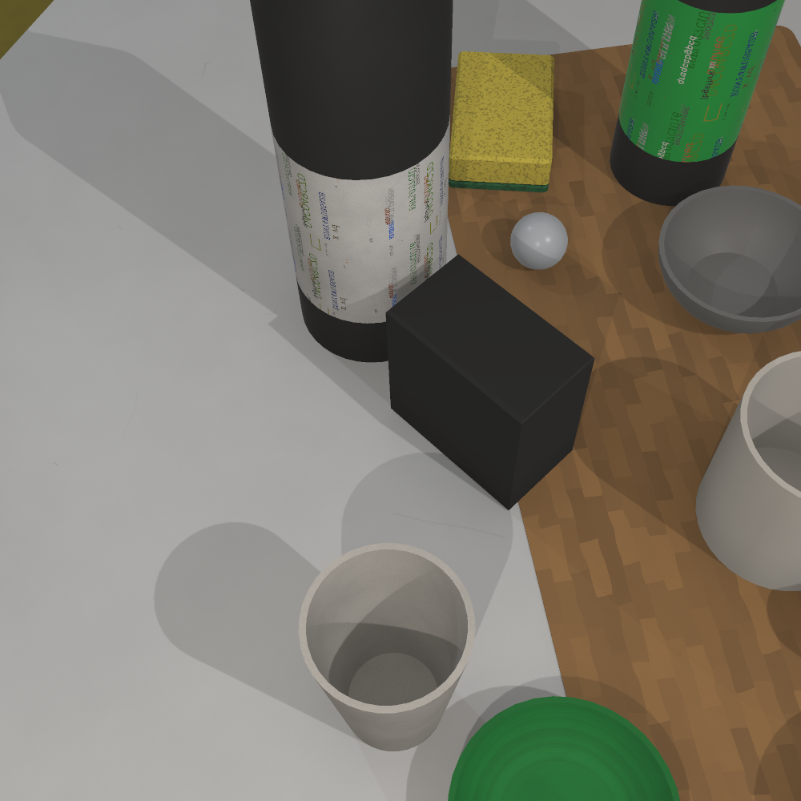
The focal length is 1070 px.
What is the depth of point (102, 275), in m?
0.669
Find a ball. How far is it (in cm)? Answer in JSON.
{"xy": [539, 240], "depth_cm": 63.6}
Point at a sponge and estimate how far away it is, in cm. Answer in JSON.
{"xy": [502, 122], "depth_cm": 69.0}
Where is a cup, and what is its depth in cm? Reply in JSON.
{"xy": [388, 641], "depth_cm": 52.5}
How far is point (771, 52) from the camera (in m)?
0.762
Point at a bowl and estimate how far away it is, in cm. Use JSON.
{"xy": [734, 258], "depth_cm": 66.0}
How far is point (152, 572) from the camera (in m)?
0.565
